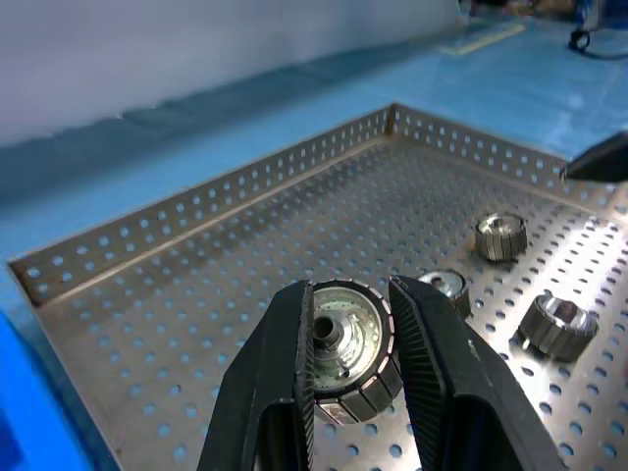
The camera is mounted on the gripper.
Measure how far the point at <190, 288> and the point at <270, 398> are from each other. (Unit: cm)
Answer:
~22.2 cm
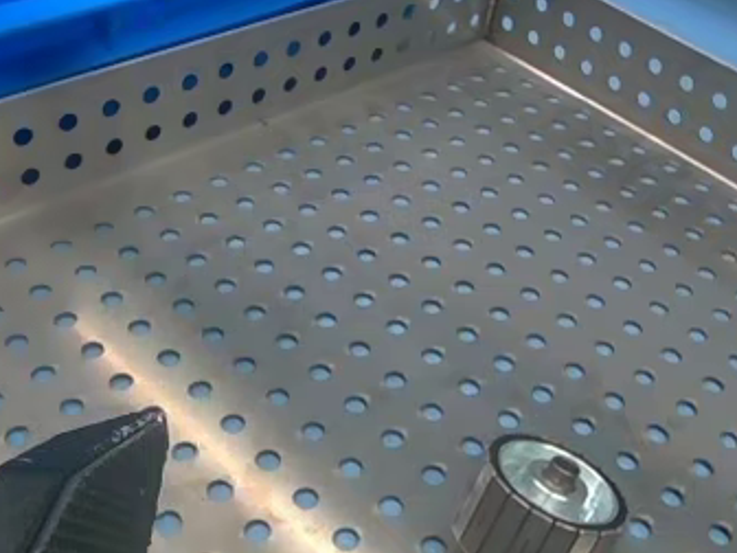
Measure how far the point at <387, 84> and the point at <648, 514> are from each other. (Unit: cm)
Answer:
~23.8 cm
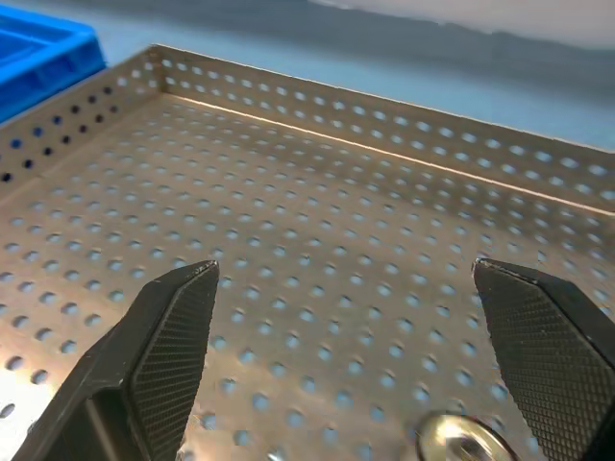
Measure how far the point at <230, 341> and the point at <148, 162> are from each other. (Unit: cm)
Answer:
~17.0 cm
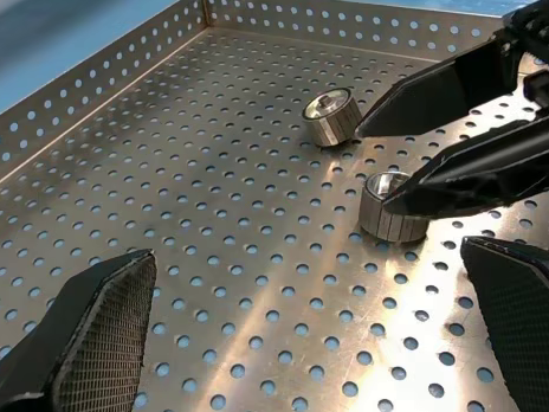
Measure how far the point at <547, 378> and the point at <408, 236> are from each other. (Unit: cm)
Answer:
~15.9 cm
